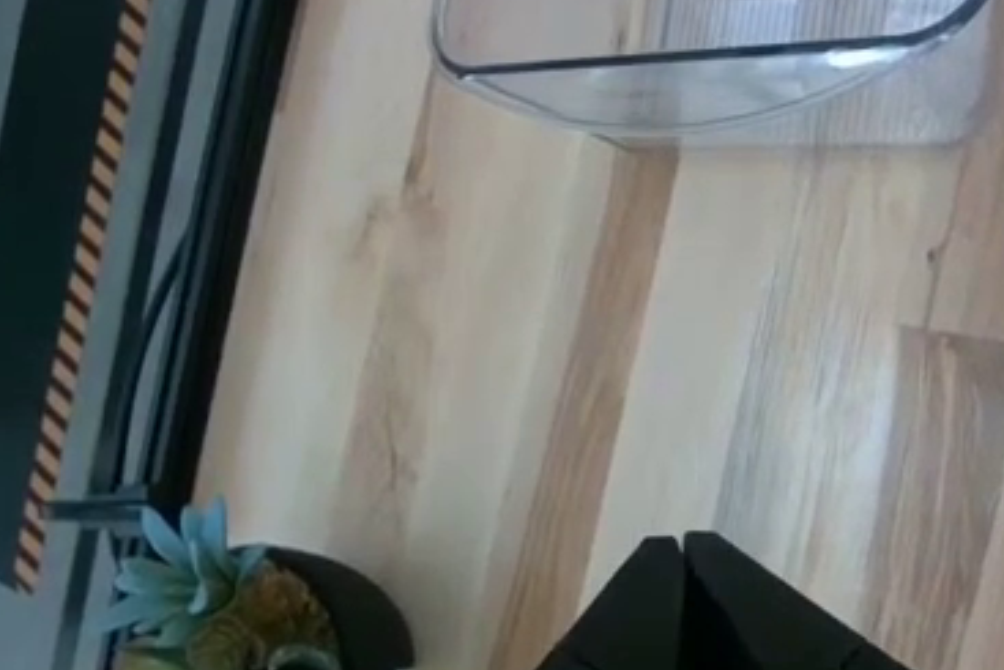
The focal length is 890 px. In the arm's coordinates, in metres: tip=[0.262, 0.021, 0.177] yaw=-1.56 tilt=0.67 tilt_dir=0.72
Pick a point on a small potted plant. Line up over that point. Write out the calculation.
Small potted plant: at (266, 660)
Spot straight below the gripper: (912, 557)
Gap right in the picture ≈ -0.186 m
Gap up in the picture ≈ -0.033 m
Picture right, in the arm's axes = (cos(yaw), sin(yaw)) = (cos(-1.56), sin(-1.56)) = (0.011, -1.000)
Picture up, in the arm's axes = (-sin(yaw), cos(yaw)) = (1.000, 0.011)
Move = gap right × picture right + gap up × picture up = -0.186 × (0.011, -1.000) + (-0.033) × (1.000, 0.011) = (-0.035, 0.186) m
Goal = tip + move = (0.262, 0.021) + (-0.035, 0.186) = (0.227, 0.207) m
Distance to move = √((-0.035)² + 0.186²) = 0.189 m
Lined up before the move (within 0.02 m)? 0.189 ≥ 0.02, so no
